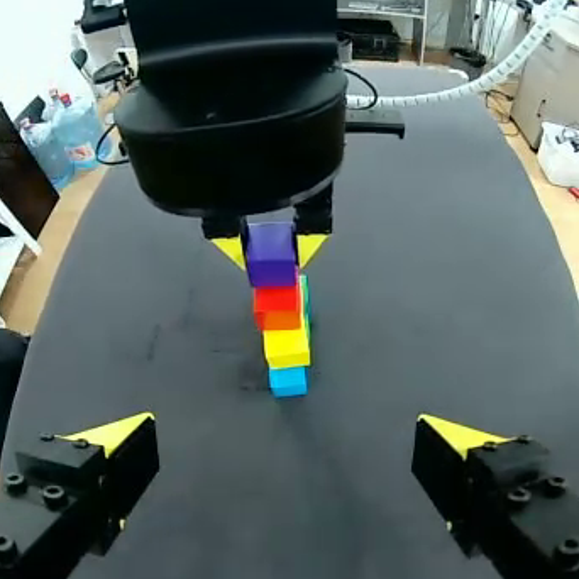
### 2 inches wide hole, the purple cube pass or not
A: No B: Yes
B: Yes

### depth from camera for the purple cube
A: 8.7 inches B: 13.1 inches
A: 8.7 inches

